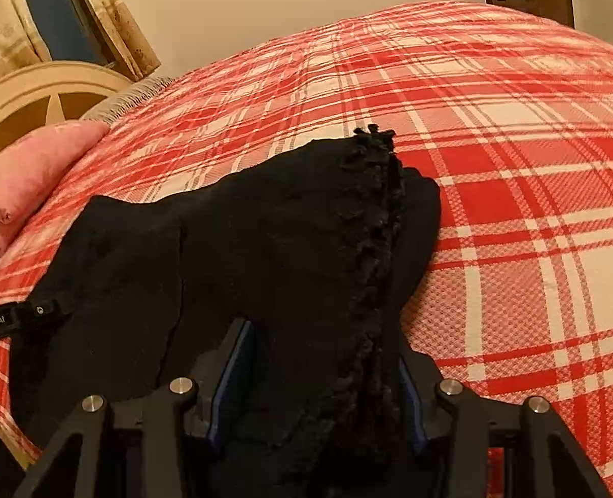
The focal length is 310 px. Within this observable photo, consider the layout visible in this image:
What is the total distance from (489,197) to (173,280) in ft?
0.57

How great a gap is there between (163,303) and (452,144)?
8.09 inches

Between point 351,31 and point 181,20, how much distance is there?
1.43 metres

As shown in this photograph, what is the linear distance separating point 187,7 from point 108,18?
510 mm

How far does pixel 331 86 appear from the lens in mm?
358

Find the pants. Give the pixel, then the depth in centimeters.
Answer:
[259, 241], 13.2 centimeters

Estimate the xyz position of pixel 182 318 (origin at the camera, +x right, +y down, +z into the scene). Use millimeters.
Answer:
(-57, 32, 135)

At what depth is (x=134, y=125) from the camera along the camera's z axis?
73.2 cm

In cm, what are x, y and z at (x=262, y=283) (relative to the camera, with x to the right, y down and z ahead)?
(-1.8, 1.4, 12.3)

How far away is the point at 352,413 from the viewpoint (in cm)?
8.6

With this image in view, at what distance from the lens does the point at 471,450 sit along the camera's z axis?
51 mm

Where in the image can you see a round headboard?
(6,109)

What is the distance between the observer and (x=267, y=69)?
630 millimetres

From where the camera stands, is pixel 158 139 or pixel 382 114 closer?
pixel 382 114

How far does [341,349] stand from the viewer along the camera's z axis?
99 mm

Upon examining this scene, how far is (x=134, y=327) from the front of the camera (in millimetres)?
144

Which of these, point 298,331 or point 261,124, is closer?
point 298,331

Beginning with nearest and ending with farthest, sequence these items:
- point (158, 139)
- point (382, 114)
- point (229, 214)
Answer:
1. point (229, 214)
2. point (382, 114)
3. point (158, 139)

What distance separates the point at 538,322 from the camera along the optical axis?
101 mm
